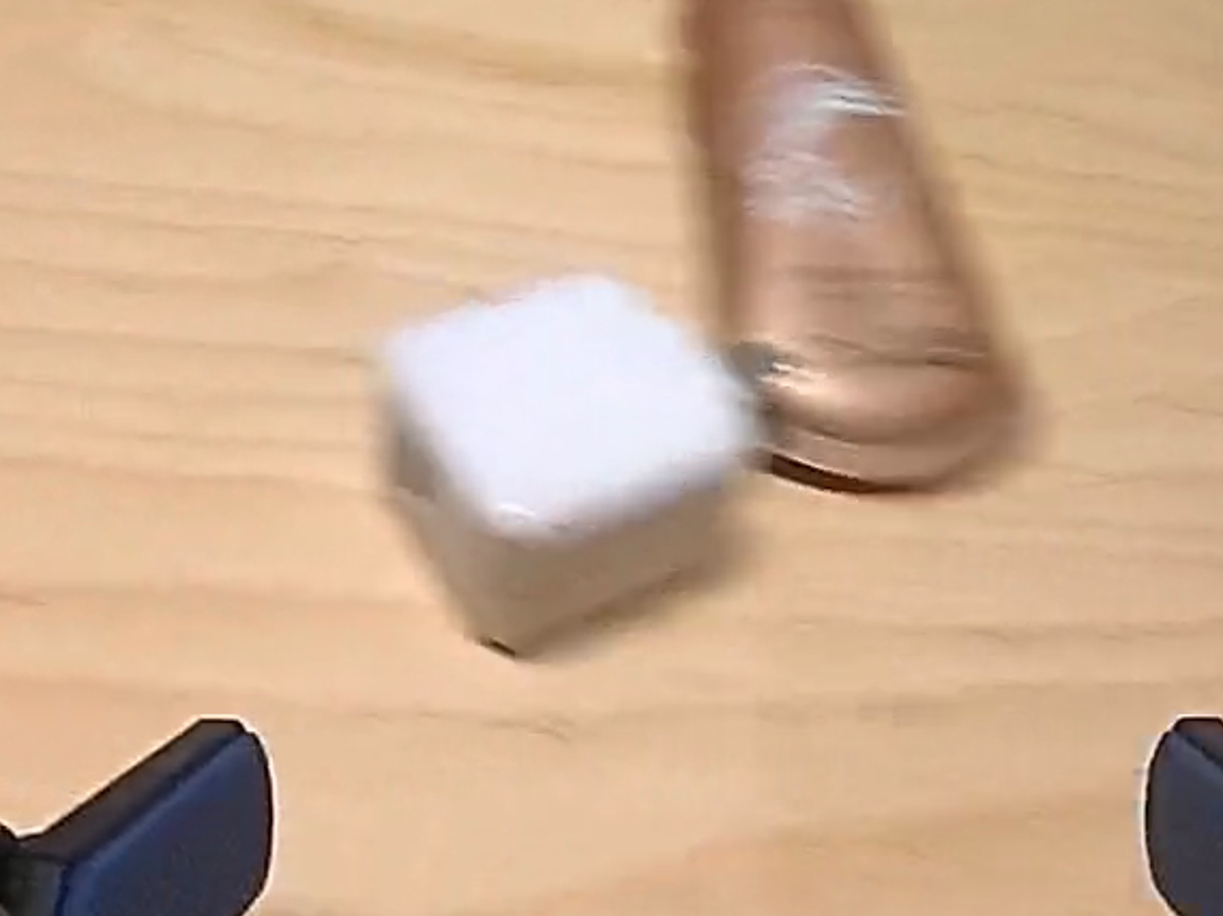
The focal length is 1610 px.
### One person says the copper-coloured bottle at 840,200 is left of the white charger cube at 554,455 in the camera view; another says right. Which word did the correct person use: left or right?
right

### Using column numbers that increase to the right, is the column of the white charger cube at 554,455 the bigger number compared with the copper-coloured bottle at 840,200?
no

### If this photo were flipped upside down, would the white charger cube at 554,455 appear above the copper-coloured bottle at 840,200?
yes

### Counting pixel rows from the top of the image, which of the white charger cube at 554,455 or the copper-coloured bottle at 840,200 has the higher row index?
the white charger cube

